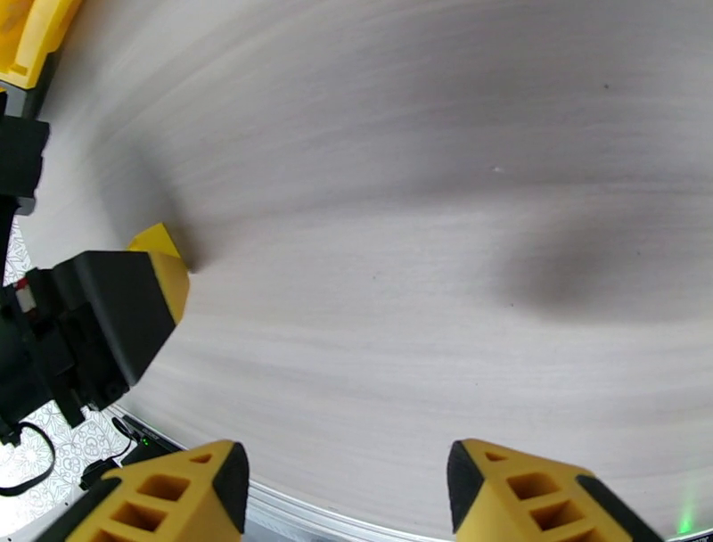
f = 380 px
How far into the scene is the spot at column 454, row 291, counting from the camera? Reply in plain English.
The spot at column 454, row 291 appears at a camera distance of 4.9 in.
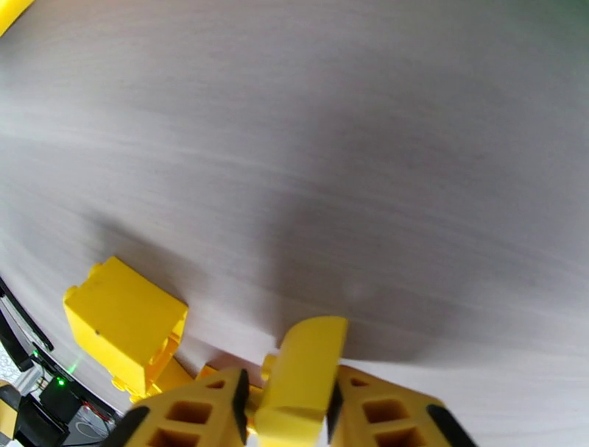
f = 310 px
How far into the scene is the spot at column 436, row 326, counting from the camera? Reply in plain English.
The spot at column 436, row 326 appears at a camera distance of 3.1 in.
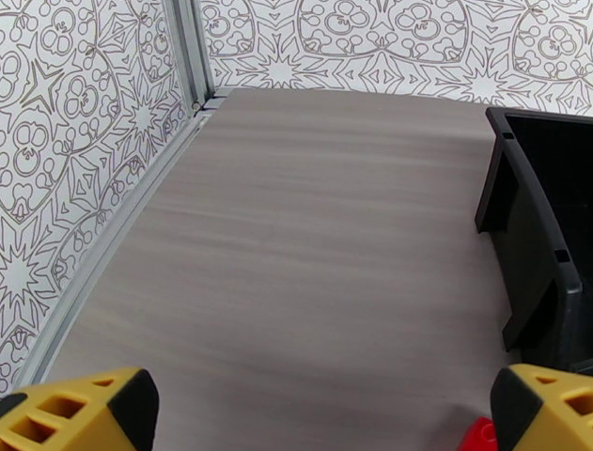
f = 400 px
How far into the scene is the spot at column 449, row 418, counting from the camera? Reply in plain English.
The spot at column 449, row 418 appears at a camera distance of 6.7 in.
